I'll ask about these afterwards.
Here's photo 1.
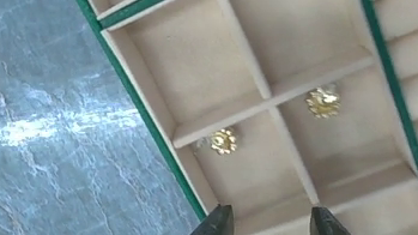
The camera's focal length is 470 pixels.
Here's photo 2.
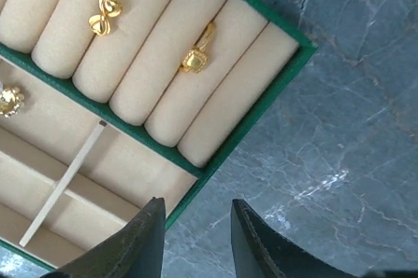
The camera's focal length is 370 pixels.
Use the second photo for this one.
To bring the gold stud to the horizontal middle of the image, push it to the right.
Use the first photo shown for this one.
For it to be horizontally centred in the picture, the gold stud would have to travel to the left.
